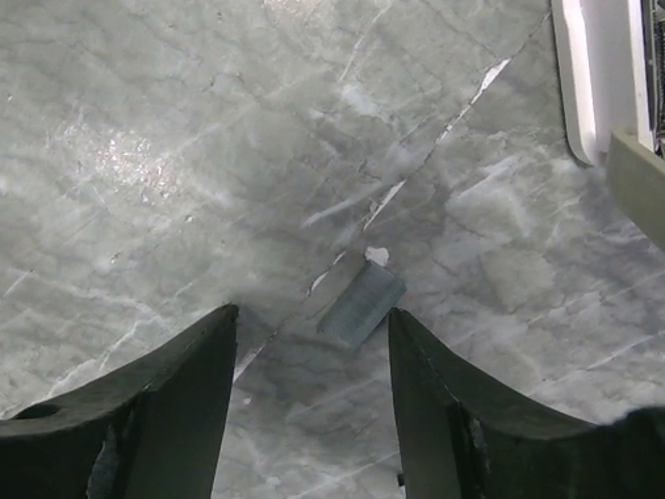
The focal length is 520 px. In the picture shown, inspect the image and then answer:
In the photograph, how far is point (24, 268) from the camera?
0.144 metres

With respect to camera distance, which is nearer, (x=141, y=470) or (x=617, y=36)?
(x=141, y=470)

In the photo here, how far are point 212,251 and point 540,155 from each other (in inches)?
3.70

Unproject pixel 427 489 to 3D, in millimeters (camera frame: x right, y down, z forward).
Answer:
(16, 41, 87)

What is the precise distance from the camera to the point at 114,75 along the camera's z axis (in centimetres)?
13.0

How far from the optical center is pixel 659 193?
0.346ft

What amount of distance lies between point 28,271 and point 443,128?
0.122 metres

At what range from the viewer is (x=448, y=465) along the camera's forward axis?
0.070m

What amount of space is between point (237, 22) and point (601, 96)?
9.0cm

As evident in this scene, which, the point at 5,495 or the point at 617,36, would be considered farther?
the point at 617,36

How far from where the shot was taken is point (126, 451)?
72 millimetres

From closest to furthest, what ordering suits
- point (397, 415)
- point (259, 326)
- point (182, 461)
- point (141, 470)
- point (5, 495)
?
point (5, 495)
point (141, 470)
point (182, 461)
point (397, 415)
point (259, 326)

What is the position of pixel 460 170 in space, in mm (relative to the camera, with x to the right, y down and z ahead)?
(35, -22, 141)

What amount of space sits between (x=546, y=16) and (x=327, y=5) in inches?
2.16

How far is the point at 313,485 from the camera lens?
0.559 ft

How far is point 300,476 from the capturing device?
0.555 ft

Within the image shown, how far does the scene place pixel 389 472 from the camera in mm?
170

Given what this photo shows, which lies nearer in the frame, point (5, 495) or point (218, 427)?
point (5, 495)

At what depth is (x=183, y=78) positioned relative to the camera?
131mm

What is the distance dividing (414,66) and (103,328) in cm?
11.4

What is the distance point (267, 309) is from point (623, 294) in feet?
0.348

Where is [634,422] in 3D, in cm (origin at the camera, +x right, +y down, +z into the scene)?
(2.0, 1.1, 3.4)

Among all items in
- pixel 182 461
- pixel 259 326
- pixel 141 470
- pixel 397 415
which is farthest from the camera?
pixel 259 326
